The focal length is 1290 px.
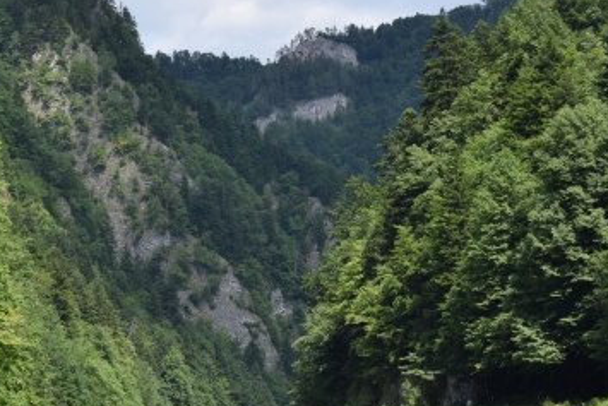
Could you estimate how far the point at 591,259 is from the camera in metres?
79.7

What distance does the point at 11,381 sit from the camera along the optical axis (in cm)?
7342

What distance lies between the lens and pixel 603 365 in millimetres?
80462

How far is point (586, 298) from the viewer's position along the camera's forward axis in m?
80.5
